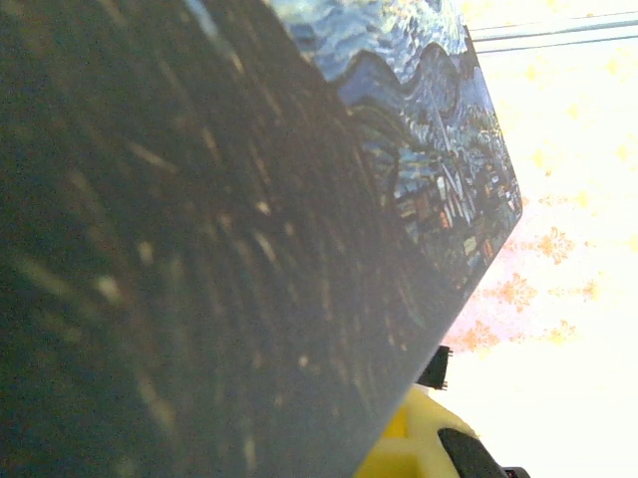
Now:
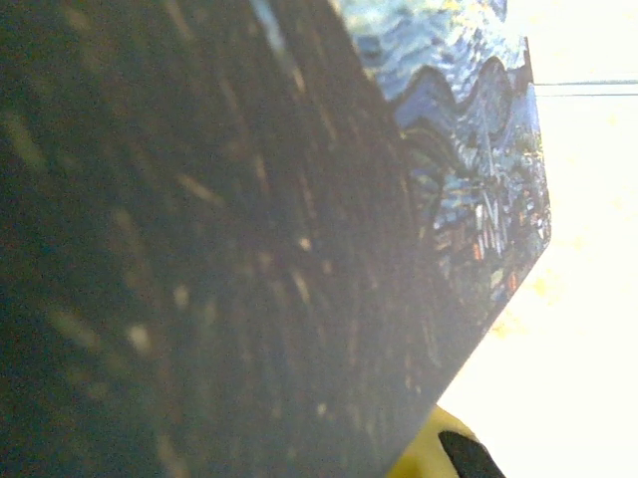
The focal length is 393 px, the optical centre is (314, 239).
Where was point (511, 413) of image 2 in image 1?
[528, 374]
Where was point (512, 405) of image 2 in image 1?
[528, 366]
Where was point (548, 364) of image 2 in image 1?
[563, 322]
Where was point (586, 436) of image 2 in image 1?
[605, 391]
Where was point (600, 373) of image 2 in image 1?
[617, 327]
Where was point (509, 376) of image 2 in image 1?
[524, 337]
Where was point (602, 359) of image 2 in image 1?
[618, 313]
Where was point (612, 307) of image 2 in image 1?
[626, 259]
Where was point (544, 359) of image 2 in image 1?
[559, 318]
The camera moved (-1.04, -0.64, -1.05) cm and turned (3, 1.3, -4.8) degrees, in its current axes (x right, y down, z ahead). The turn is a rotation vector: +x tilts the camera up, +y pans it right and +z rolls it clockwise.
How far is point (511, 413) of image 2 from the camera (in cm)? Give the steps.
In image 1: (528, 374)
Lens distortion: small
Without the rotation = (528, 374) rotated by (-3, -1.3, 4.8) degrees = (508, 413)
Parallax in x = 508 − 511 = -3 px, too small to triangulate
Depth ≈ 59.1 cm
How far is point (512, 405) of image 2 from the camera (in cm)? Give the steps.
In image 1: (528, 366)
Lens distortion: small
Without the rotation = (528, 366) rotated by (-3, -1.3, 4.8) degrees = (508, 405)
Parallax in x = 508 − 512 = -4 px, too small to triangulate
Depth ≈ 59.3 cm
